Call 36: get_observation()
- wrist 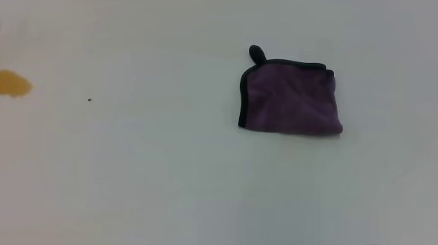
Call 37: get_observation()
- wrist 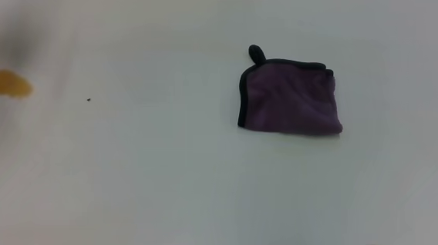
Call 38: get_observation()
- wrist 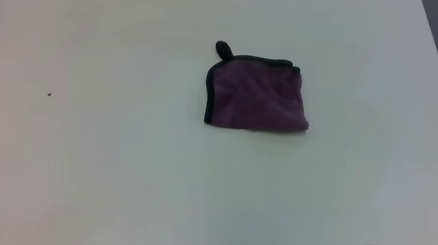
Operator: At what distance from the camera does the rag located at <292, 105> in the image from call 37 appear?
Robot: 0.577 m.
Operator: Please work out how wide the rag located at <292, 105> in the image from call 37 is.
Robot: 0.122 m.
